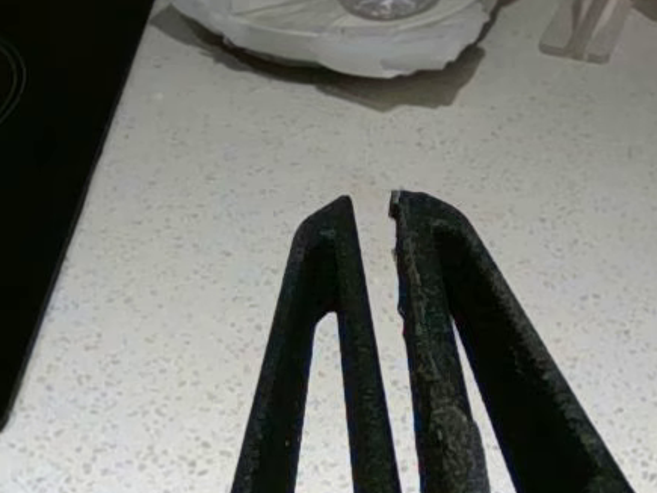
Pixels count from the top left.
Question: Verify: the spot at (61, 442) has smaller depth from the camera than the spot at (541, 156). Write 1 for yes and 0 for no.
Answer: 1

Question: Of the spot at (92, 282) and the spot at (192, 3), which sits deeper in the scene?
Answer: The spot at (192, 3)

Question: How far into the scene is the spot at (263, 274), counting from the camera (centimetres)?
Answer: 46.3 cm

